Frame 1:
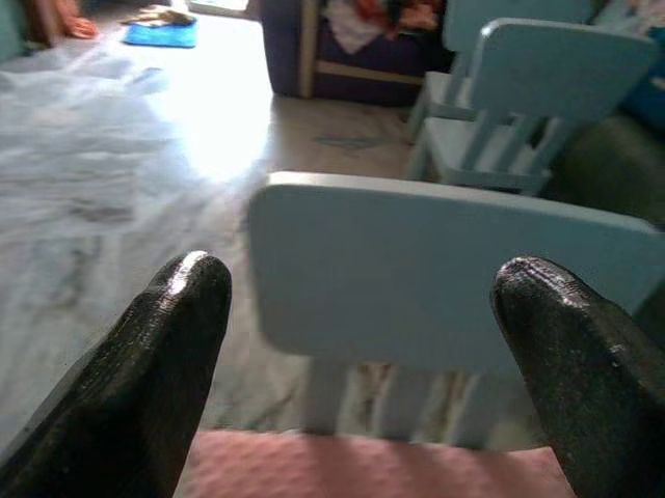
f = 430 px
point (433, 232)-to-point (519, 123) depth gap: 0.61 meters.
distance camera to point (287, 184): 0.34 meters.
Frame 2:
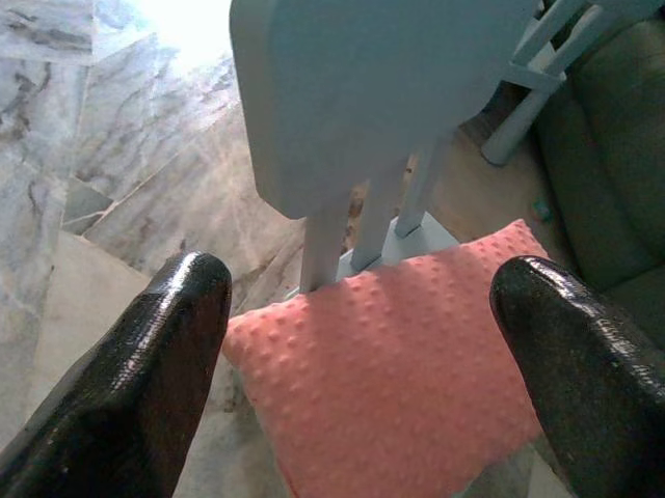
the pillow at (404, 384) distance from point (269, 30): 0.31 meters.
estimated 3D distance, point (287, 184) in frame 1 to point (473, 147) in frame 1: 0.79 meters.
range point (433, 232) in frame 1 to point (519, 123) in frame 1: 0.75 meters.
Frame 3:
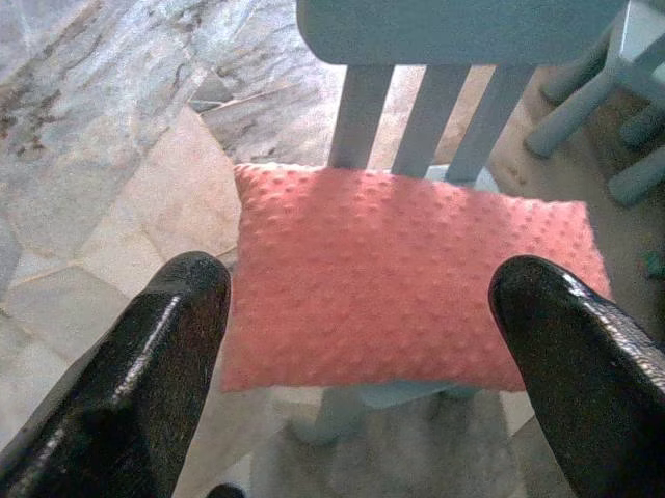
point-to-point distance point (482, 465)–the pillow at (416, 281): 0.51 meters.
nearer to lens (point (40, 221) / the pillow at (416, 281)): The pillow at (416, 281).
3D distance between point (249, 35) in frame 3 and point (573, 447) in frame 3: 1.13 meters.
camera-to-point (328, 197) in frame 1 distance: 0.34 meters.
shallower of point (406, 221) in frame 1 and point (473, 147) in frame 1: Point (406, 221) in frame 1.
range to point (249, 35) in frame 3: 1.02 meters.
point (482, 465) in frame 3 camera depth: 0.72 meters.
